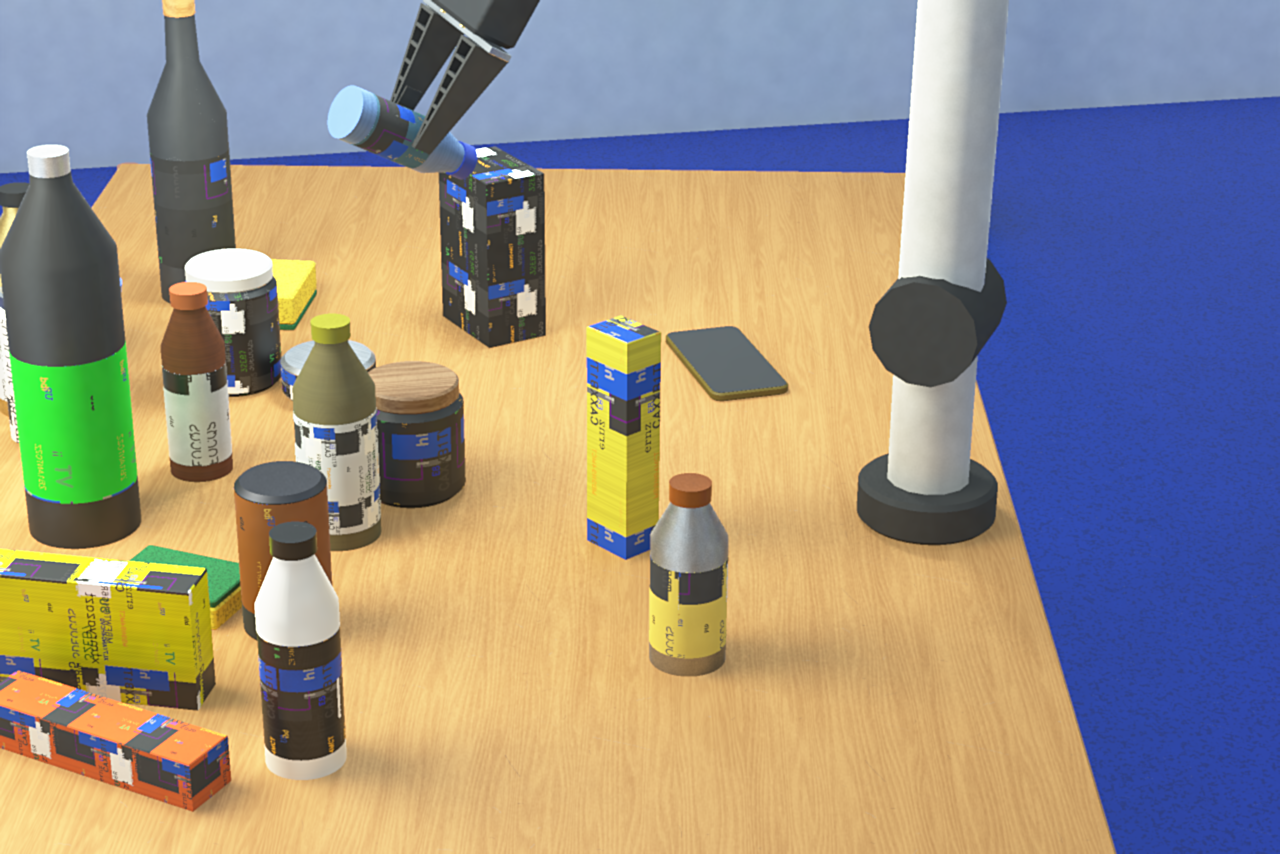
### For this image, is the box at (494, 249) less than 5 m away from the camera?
yes

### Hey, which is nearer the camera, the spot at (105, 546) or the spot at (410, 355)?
The spot at (105, 546), by the look of it.

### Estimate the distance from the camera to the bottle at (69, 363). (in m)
Estimated at 1.77 m.

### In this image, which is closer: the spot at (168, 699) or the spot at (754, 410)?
It looks like the spot at (168, 699) is nearer.

